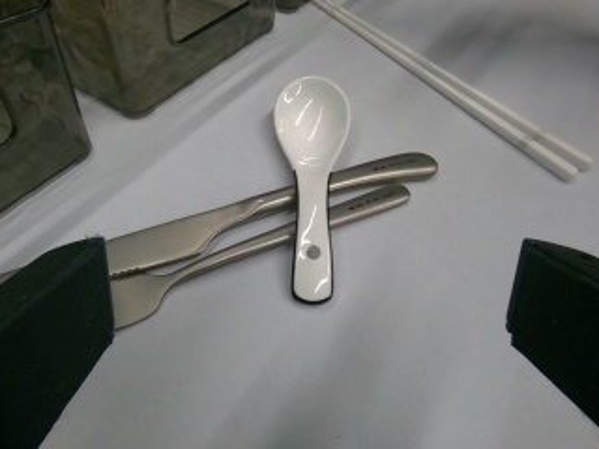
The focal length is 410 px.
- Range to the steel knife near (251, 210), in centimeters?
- roughly 19.4 centimeters
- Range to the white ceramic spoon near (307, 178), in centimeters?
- roughly 20.0 centimeters
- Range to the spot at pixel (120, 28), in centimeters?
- roughly 19.3 centimeters
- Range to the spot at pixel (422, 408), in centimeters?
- roughly 15.2 centimeters
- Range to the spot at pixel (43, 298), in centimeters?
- roughly 6.0 centimeters
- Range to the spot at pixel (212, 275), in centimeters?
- roughly 17.5 centimeters
